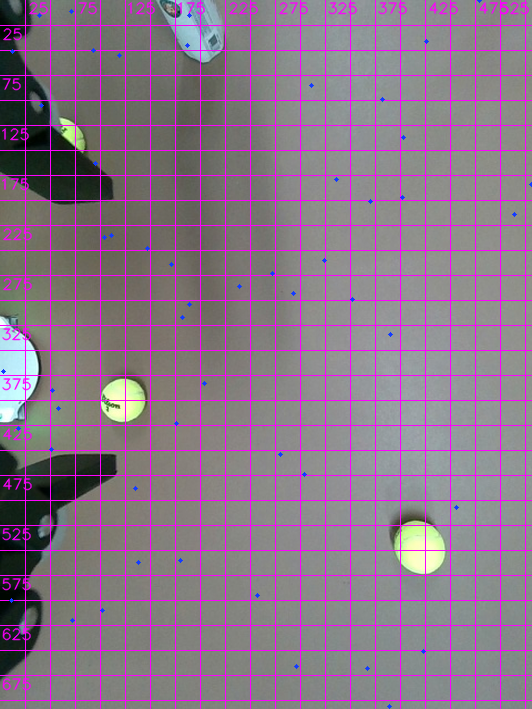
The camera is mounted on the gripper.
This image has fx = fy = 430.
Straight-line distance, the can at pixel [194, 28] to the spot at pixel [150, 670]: 999 millimeters.
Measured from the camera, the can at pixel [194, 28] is 614 millimeters away.
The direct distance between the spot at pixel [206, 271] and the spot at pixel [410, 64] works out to 431 millimeters.
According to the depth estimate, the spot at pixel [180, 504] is 692 millimeters from the camera.
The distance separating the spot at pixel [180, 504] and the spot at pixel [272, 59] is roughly 725 millimeters.
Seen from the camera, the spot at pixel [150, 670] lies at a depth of 699 millimeters.
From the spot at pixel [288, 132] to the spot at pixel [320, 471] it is 524 millimeters.
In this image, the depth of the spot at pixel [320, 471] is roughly 644 millimeters.
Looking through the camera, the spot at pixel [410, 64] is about 626 millimeters away.
